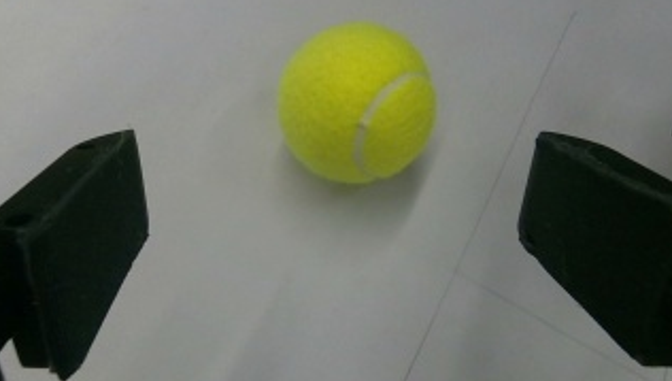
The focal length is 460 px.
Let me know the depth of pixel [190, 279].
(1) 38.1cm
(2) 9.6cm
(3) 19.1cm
(3) 19.1cm
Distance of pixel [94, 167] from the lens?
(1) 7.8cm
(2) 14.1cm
(1) 7.8cm
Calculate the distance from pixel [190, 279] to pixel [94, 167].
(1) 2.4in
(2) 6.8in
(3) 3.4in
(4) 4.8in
(4) 4.8in
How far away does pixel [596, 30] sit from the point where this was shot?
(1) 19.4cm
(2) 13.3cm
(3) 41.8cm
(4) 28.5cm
(4) 28.5cm
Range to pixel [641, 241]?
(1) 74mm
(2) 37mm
(1) 74mm
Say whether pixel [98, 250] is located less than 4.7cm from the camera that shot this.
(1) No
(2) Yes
(1) No
